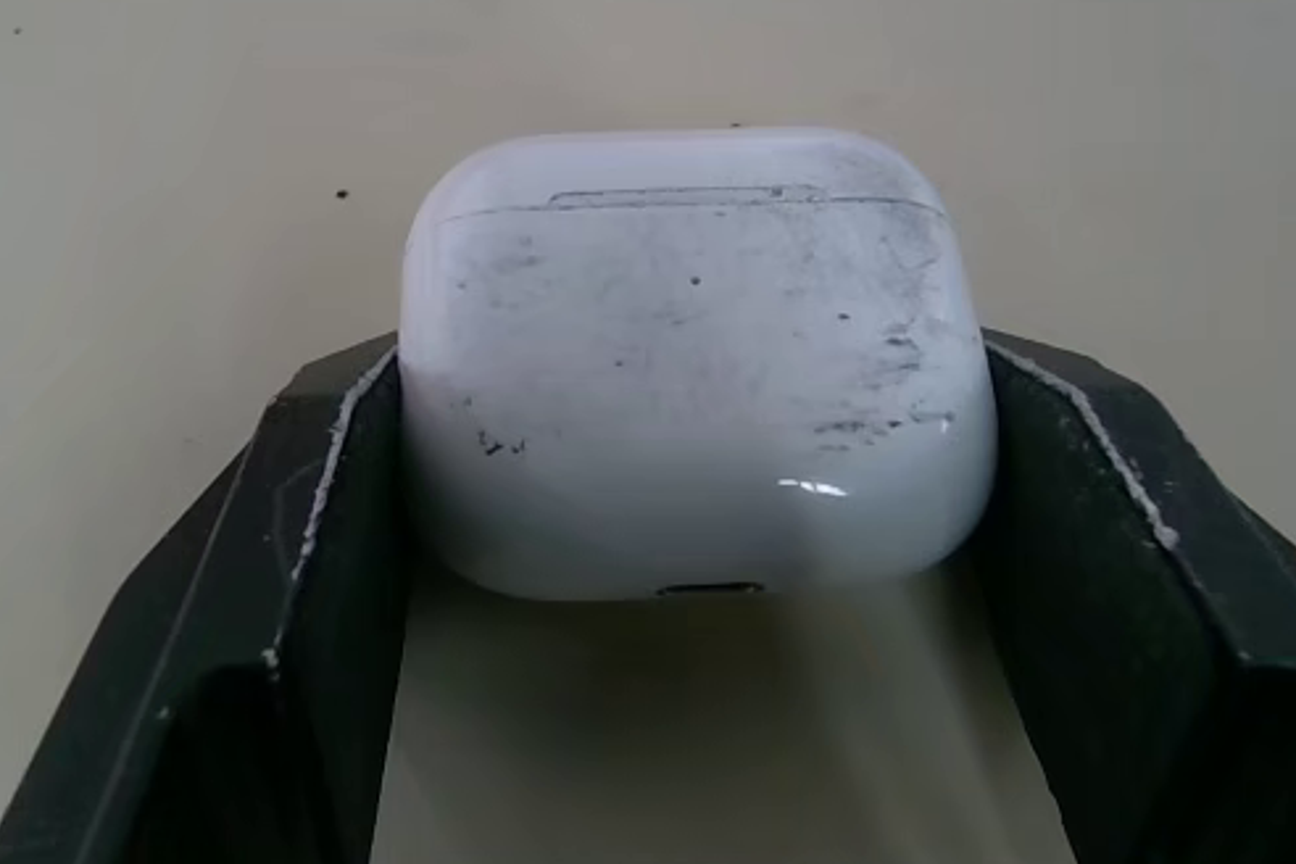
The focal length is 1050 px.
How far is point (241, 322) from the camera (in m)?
0.092
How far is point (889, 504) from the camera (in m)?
0.076
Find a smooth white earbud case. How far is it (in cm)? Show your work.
Location: (694, 370)
Edge pixels: (401, 374), (983, 351)
Span in pixels = √((983 - 401)² + (374 - 351)²) = 582 px
True span ≈ 4.5 cm
Depth = focal length · true span / span in pixels = 1050 · 4.5 / 582 = 8.1 cm
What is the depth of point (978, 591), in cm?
8.9
